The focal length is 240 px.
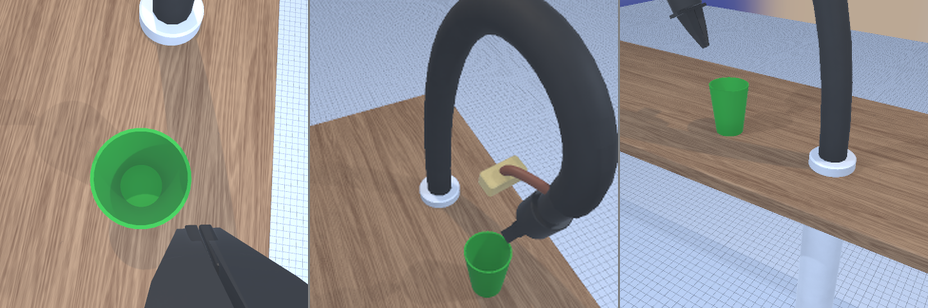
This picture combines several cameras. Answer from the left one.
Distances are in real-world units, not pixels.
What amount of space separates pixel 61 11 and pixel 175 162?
0.290 metres

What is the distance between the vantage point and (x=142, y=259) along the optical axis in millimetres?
282

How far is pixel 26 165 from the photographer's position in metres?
0.297

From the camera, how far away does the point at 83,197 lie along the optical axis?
0.961ft

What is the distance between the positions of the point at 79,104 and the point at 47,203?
0.134 m

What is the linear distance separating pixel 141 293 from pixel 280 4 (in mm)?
1699

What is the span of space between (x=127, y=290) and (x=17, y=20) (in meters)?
0.390

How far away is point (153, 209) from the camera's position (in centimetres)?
25.1

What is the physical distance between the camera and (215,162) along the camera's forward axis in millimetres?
310

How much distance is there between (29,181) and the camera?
293 millimetres

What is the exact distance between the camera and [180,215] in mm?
295

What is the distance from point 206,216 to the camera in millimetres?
296

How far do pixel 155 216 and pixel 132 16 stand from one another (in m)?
0.291

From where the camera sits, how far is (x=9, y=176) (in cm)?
29.3

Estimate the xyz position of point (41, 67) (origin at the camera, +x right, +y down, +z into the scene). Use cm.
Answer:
(-15.5, -11.8, 32.5)

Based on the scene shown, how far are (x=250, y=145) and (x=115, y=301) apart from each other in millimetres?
251

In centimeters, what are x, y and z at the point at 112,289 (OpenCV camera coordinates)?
(-4.8, 15.5, 27.4)

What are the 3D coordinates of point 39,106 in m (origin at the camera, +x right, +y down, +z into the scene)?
(-0.152, -0.063, 0.314)
